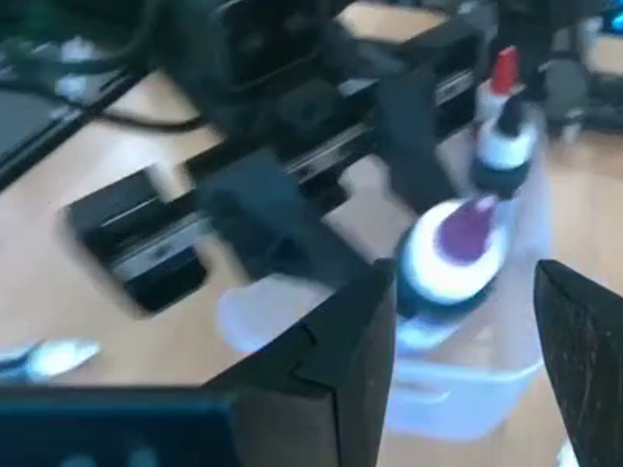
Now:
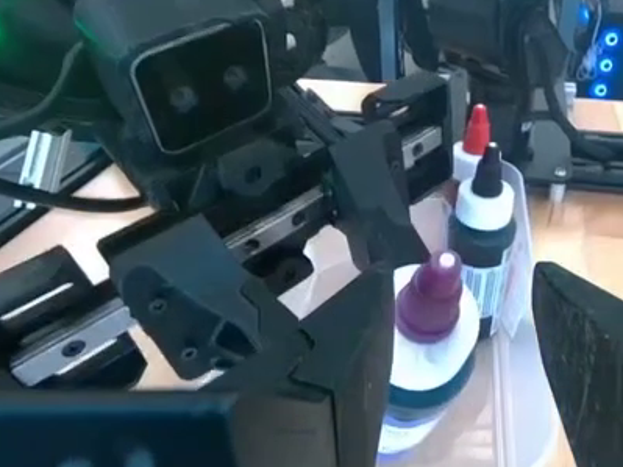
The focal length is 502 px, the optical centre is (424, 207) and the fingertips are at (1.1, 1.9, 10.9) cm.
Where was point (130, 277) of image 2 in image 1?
[213, 197]
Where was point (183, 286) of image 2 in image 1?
[255, 207]
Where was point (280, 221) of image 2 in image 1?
[328, 152]
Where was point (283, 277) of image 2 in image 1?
[323, 201]
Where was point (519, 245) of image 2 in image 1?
[531, 183]
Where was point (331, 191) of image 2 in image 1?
[372, 127]
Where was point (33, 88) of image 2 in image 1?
[113, 22]
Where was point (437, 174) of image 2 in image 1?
[464, 113]
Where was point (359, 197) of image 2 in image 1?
[398, 136]
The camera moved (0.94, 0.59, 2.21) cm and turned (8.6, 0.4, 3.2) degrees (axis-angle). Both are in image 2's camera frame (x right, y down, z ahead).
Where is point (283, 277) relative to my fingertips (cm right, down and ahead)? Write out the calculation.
Same point in image 1: (323, 201)
Lens distortion: small
Without the rotation = (323, 201) rotated by (-8.6, -0.4, -3.2) degrees = (320, 283)
Parallax in x = 320 − 283 = 37 px
Pixels from centre = 320 − 424 = -104 px
Depth = (focal length × move right − pixels from centre × move ahead) ÷ parallax = (502 × 0.94 − (-104) × 2.21) ÷ 37 = (471.88 − (-229.84)) ÷ 37 = 701.72 ÷ 37 = 19.0 cm
Right of the camera = (x − centre x) × depth ÷ focal length = (283 − 424) × 19.0 ÷ 502 = -5.3 cm
Down from the camera = (y − centre y) × depth ÷ focal length = (277 − 207) × 19.0 ÷ 502 = 2.6 cm
From the fingertips = (right, down, depth) − fingertips = (-5.3, 2.6, 19.0) − (1.1, 1.9, 10.9) = (-6.4, 0.7, 8.1) cm
Between the fingers? no
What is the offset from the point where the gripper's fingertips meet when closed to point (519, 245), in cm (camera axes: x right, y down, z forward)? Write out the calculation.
Same point in image 1: (531, 183)
Lens distortion: small
Without the rotation = (531, 183) rotated by (-8.6, -0.4, -3.2) degrees = (528, 253)
Parallax in x = 528 − 519 = 9 px, too small to triangulate
Depth by eye ≈ 25.9 cm
Right of the camera = (x − centre x) × depth ÷ focal length = (519 − 424) × 25.9 ÷ 502 = 4.9 cm
Down from the camera = (y − centre y) × depth ÷ focal length = (245 − 207) × 25.9 ÷ 502 = 2.0 cm
From the fingertips = (right, down, depth) − fingertips = (4.9, 2.0, 25.9) − (1.1, 1.9, 10.9) = (3.8, 0.1, 15.0) cm
Between the fingers? no
